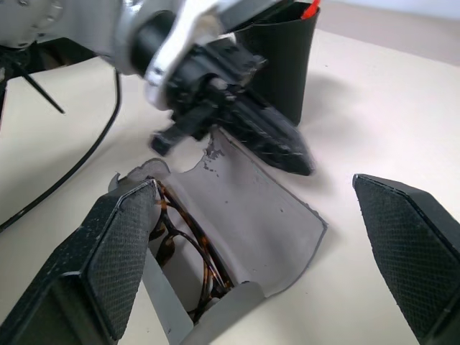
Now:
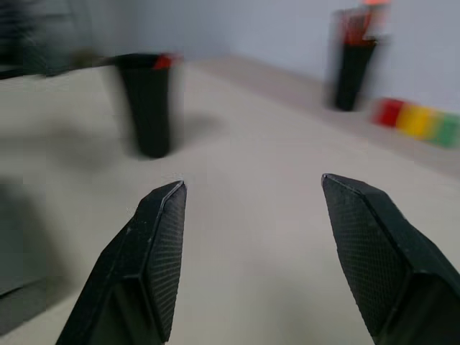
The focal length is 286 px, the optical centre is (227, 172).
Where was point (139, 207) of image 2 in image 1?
on the gripper
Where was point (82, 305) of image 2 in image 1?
on the gripper
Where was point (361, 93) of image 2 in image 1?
out of view
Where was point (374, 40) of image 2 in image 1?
out of view
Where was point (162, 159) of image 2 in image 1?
hidden
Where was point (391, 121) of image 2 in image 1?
out of view
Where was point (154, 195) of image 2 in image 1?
on the gripper
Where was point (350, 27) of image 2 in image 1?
out of view
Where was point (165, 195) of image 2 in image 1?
on the gripper
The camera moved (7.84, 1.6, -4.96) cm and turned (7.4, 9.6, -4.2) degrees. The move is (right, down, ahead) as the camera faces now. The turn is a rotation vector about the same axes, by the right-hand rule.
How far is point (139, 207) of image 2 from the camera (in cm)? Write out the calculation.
Match in image 1: it moves with the camera, so can't triangulate
Estimated depth ≈ 7.7 cm
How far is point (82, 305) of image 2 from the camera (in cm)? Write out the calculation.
Match in image 1: it moves with the camera, so can't triangulate
Estimated depth ≈ 5.6 cm
